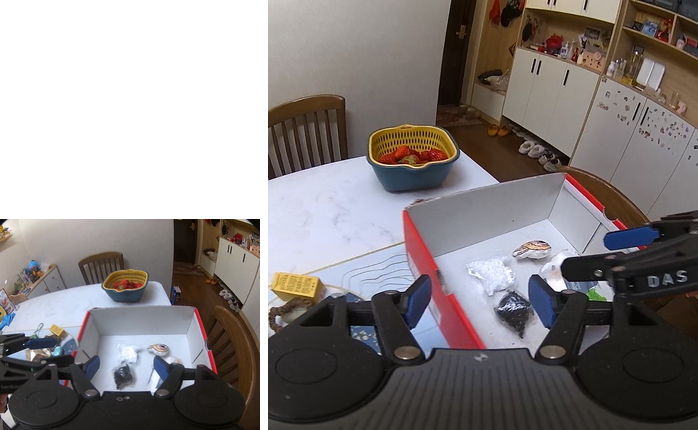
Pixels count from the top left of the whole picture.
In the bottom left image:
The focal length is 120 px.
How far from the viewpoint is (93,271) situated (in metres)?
1.137

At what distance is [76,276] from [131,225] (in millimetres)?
830

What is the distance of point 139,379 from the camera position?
282 millimetres

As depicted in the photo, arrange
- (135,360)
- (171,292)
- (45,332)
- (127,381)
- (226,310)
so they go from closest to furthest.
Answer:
(127,381) < (135,360) < (226,310) < (45,332) < (171,292)

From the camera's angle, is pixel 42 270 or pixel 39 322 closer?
pixel 39 322

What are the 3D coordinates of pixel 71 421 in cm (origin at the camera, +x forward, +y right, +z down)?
(3.6, -2.3, 3.8)

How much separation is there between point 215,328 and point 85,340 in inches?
58.40

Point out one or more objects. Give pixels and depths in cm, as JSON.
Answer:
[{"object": "black bead packet", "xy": [124, 375], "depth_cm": 26.7}, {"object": "red-edged white cardboard box", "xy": [200, 324], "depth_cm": 23.6}]

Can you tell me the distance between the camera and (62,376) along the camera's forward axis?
0.253 ft

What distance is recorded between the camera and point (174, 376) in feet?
0.243

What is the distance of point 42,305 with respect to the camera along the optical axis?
0.580 metres

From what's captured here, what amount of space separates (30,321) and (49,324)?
0.625ft

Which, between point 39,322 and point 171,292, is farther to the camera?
point 171,292

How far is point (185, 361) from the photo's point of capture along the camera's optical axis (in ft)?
0.957

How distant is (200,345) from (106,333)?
26.7cm

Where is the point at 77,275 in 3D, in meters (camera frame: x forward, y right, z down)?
(1.215, -0.582, -0.627)

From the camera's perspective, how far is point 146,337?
0.357 m

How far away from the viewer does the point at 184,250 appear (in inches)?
85.07
